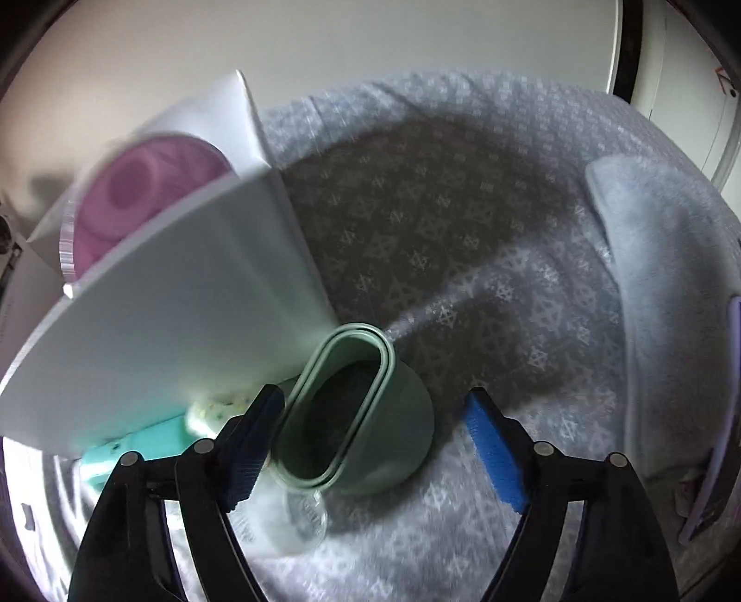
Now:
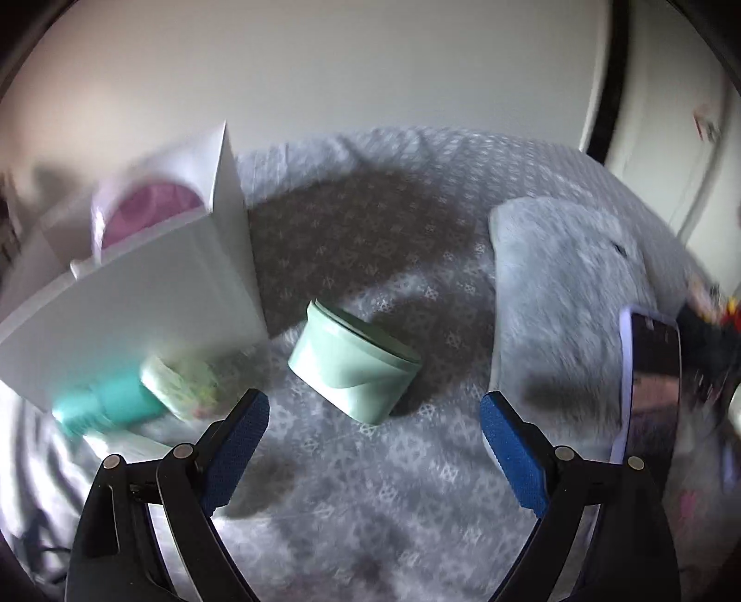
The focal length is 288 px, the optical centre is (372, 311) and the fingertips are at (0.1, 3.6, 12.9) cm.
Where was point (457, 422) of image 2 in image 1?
[595, 440]
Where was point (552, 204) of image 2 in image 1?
[649, 166]
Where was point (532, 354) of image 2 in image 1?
[675, 357]
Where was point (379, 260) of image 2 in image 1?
[477, 228]
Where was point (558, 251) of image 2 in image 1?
[678, 227]
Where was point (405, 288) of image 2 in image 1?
[519, 265]
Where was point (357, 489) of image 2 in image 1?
[496, 536]
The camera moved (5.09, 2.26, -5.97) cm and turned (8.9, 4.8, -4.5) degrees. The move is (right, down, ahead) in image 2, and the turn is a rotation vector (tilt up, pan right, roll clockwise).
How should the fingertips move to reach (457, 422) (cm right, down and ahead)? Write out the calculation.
In image 1: (595, 440)
Lens distortion: too large to triangulate
Depth ≈ 16.5 cm
Right of the camera ≈ 5.3 cm
Down from the camera ≈ 6.9 cm
Offset = (right, down, depth) − fingertips = (5.3, 6.9, 16.5) − (0.1, 3.6, 12.9) = (5.2, 3.3, 3.6) cm
If I closed now, would that point be between the fingertips? no
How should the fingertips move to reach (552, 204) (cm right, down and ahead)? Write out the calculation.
In image 1: (649, 166)
Lens distortion: too large to triangulate
Depth ≈ 22.4 cm
Right of the camera ≈ 17.4 cm
Down from the camera ≈ -10.4 cm
Offset = (right, down, depth) − fingertips = (17.4, -10.4, 22.4) − (0.1, 3.6, 12.9) = (17.3, -14.0, 9.5) cm
If I closed now, would that point be between the fingertips? no
